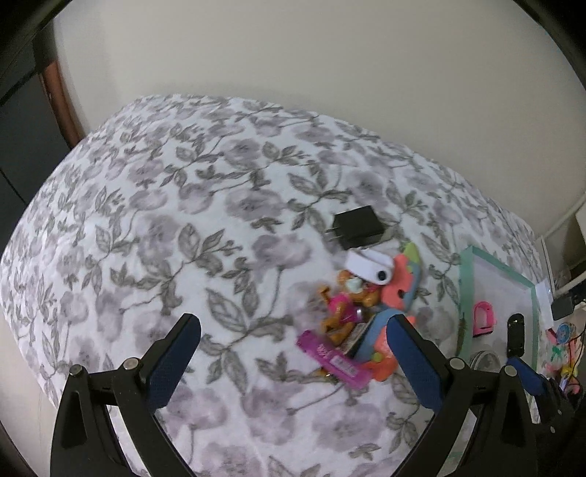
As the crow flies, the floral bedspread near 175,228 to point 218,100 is 37.1 cm.
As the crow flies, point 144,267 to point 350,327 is 24.2 cm.
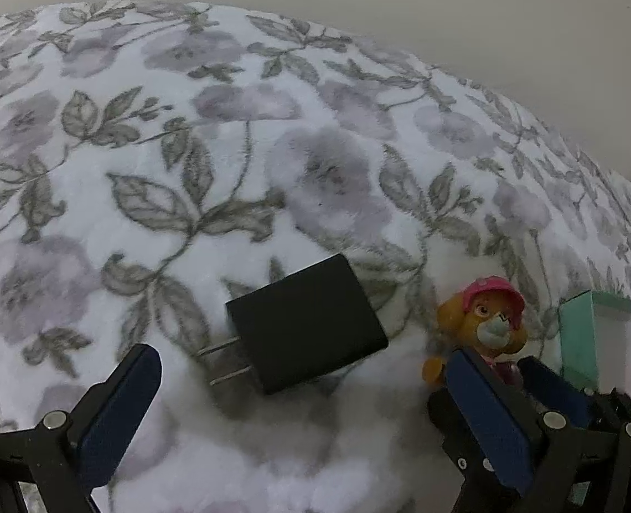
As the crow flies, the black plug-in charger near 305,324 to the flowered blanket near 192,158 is 10.9 cm.
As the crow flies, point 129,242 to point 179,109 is 9.3 cm.
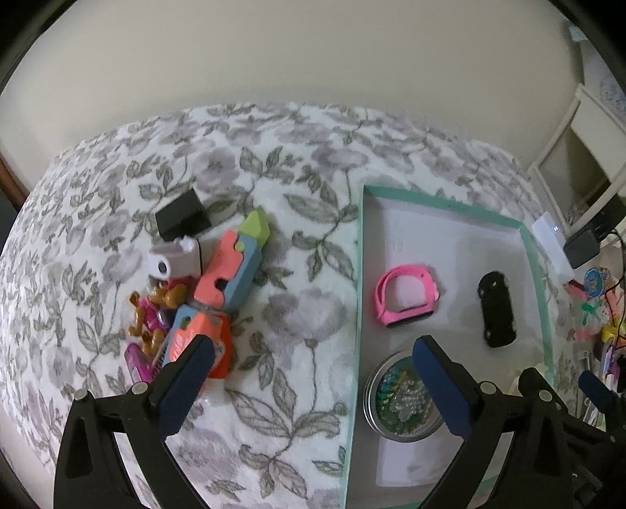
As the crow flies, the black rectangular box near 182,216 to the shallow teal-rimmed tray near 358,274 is 17.2 cm.
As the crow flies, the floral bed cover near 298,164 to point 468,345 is 27.3 cm.
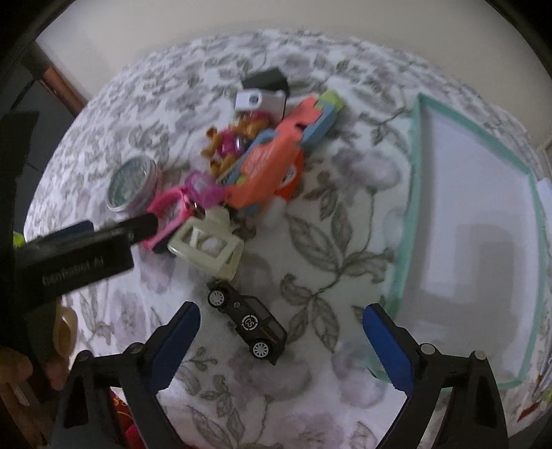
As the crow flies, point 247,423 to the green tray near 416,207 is 22.3 cm.
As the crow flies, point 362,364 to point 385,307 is 4.9 cm.
